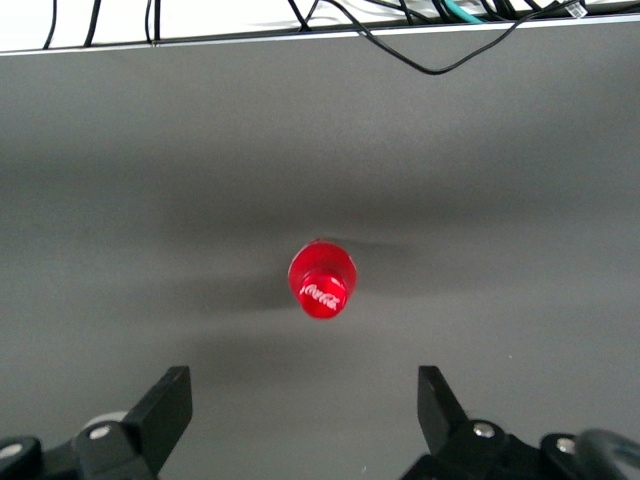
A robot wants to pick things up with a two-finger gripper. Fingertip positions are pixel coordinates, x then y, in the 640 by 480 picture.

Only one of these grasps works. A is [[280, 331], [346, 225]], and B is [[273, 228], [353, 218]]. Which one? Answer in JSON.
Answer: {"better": "A", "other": "misses"}

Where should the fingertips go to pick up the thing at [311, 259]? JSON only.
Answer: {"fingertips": [[280, 279], [360, 268]]}

